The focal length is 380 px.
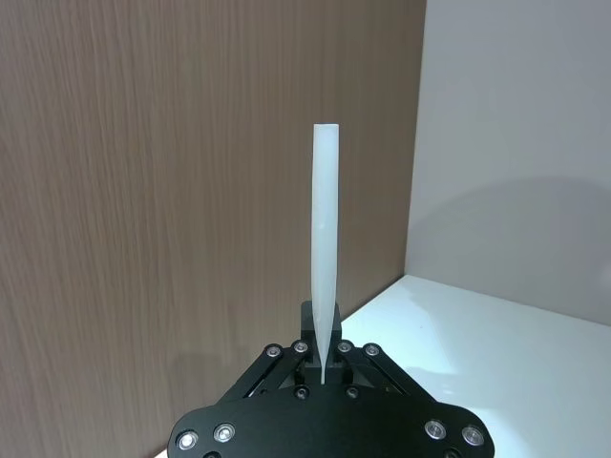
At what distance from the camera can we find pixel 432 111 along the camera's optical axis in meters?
0.703

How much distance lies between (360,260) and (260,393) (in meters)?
0.518

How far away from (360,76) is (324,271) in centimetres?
45.9

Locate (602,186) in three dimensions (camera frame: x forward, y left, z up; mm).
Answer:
(578, -464, 69)

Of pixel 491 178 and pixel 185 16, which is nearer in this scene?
pixel 185 16

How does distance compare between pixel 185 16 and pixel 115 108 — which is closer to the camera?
pixel 115 108

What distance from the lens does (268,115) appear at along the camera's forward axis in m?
0.408

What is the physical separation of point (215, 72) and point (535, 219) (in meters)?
0.581

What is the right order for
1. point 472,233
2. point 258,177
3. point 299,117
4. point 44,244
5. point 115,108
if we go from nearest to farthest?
point 44,244, point 115,108, point 258,177, point 299,117, point 472,233

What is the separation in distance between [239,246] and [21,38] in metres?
0.249

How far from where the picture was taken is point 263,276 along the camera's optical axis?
0.453 m

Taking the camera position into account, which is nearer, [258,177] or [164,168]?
[164,168]

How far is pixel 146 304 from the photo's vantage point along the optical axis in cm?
33.2

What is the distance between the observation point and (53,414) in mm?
284

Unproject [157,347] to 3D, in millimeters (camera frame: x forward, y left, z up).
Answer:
(349, 138, -109)

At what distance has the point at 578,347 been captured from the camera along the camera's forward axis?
0.556m

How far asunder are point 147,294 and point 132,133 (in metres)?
0.138

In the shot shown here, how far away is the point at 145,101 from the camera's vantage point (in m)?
0.296

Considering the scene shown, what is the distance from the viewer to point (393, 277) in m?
0.776

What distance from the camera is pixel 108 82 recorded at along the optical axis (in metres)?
0.271

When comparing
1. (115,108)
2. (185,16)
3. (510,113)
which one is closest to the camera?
(115,108)

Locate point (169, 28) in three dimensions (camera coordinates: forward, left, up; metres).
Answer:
(0.299, 0.109, 0.163)

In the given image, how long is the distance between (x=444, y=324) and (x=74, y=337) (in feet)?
1.745
